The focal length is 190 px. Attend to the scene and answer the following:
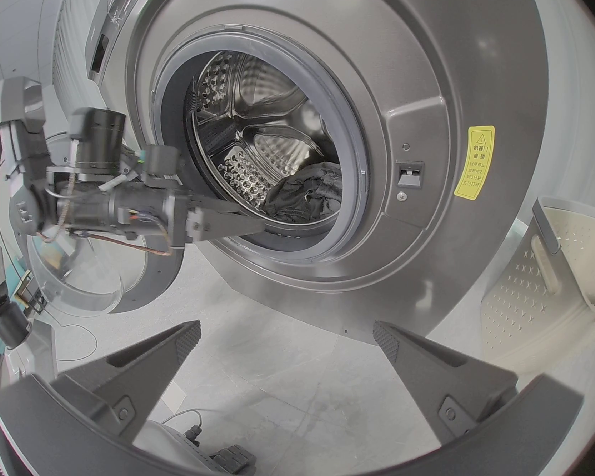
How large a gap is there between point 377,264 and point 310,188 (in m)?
0.212

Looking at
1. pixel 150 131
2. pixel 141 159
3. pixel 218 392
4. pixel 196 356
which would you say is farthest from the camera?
pixel 196 356

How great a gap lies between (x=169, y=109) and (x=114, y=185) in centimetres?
14.6

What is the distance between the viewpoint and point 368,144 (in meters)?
0.126

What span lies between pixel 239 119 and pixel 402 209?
0.512 metres

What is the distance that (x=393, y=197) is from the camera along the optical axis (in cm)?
14.7

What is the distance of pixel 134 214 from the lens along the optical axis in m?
0.134

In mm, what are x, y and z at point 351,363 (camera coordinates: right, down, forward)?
(142, 320, 414)

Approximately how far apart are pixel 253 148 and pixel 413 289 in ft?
1.788

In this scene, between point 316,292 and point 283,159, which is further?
point 283,159

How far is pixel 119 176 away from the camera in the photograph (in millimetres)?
124

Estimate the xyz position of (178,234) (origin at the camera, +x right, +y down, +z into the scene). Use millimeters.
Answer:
(-105, -2, 146)

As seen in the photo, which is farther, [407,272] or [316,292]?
[316,292]

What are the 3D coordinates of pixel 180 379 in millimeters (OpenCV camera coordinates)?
(-364, 466, 442)

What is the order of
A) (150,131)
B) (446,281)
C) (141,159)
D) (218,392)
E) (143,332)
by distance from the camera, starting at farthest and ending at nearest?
(143,332)
(218,392)
(150,131)
(446,281)
(141,159)

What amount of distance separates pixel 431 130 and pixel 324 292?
27.5 centimetres

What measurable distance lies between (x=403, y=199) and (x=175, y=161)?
21.6 cm

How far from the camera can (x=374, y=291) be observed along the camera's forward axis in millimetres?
249

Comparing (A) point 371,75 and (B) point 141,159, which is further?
(B) point 141,159

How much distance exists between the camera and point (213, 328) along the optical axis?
0.568 metres

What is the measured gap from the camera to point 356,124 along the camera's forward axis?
0.117 meters

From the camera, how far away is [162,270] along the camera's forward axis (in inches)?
14.28

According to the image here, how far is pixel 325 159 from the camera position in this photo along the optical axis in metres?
0.441
